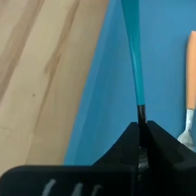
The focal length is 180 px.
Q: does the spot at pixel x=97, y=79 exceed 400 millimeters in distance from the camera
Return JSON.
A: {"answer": false}
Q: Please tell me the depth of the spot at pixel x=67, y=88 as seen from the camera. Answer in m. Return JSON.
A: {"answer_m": 0.207}
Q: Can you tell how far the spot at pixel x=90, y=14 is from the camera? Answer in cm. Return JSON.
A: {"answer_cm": 24.1}
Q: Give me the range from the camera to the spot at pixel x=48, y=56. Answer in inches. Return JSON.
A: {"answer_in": 8.7}
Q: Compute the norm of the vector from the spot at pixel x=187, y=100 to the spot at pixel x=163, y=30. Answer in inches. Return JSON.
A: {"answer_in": 4.0}
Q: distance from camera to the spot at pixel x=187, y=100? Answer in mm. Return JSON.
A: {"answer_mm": 192}
